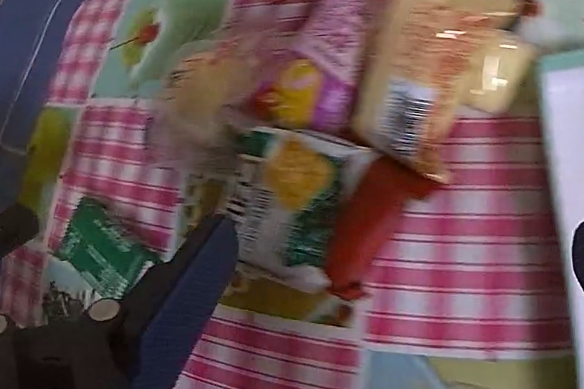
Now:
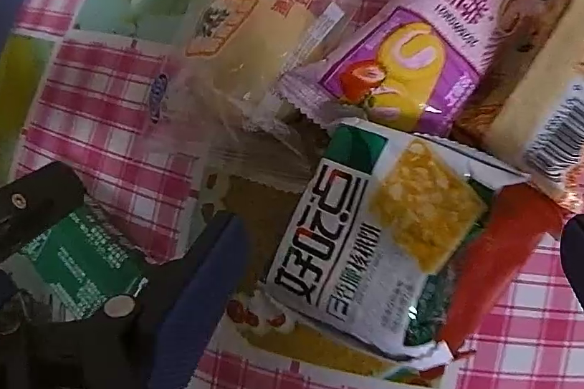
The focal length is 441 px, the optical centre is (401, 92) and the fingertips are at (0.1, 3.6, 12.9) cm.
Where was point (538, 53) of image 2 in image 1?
[370, 64]
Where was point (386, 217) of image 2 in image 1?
[273, 183]
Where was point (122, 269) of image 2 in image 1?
[131, 253]
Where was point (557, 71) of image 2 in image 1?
[381, 74]
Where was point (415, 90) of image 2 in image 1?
[302, 104]
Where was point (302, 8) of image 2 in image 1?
[229, 61]
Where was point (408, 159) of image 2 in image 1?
[290, 146]
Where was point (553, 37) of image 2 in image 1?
[377, 51]
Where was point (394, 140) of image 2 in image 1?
[278, 135]
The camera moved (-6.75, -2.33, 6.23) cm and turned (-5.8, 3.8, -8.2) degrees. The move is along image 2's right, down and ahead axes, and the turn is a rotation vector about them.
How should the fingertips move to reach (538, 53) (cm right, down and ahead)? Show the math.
Match in image 1: (370, 64)
Lens distortion: small
Without the rotation = (370, 64) rotated by (5.8, -3.8, 8.2) degrees = (348, 12)
Shift in x = 348 - 538 = -190 px
Pixels from centre = 348 - 401 = -53 px
Depth = (focal length · move right - pixels from centre · move ahead) / shift = (441 · (-6.75) - (-53) · 6.23) / (-190) = (-2976.75 - (-330.19)) / (-190) = -2646.56 / (-190) = 13.9 cm
Right of the camera ≈ 4.5 cm
Down from the camera ≈ -1.3 cm
From the fingertips = (right, down, depth) - fingertips = (4.5, -1.3, 13.9) - (0.1, 3.6, 12.9) = (4.4, -4.9, 1.0) cm
Between the fingers? no
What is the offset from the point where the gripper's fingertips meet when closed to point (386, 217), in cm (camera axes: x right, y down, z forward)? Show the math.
Match in image 1: (273, 183)
Lens distortion: small
Without the rotation = (273, 183) rotated by (5.8, -3.8, 8.2) degrees = (234, 118)
Shift in x = 234 - 386 = -152 px
Pixels from centre = 234 - 401 = -167 px
Depth = (focal length · move right - pixels from centre · move ahead) / shift = (441 · (-6.75) - (-167) · 6.23) / (-152) = (-2976.75 - (-1040.41)) / (-152) = -1936.34 / (-152) = 12.7 cm
Right of the camera = (x - centre x) · depth / focal length = (386 - 401) · 12.7 / 441 = -0.4 cm
Down from the camera = (y - centre y) · depth / focal length = (217 - 92) · 12.7 / 441 = 3.6 cm
From the fingertips = (right, down, depth) - fingertips = (-0.4, 3.6, 12.7) - (0.1, 3.6, 12.9) = (-0.5, 0.0, -0.2) cm
Between the fingers? yes
